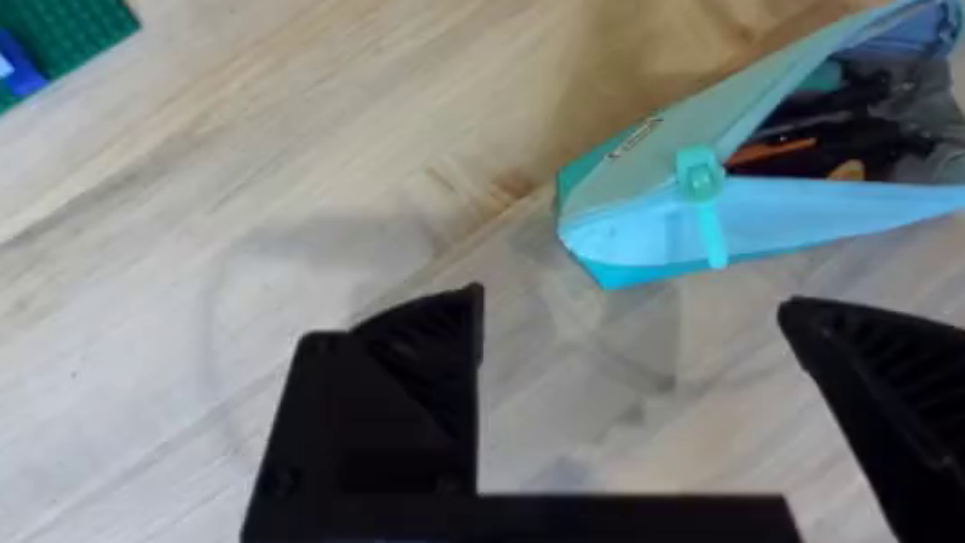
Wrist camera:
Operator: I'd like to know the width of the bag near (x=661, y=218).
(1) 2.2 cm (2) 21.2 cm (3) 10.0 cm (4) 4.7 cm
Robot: 3
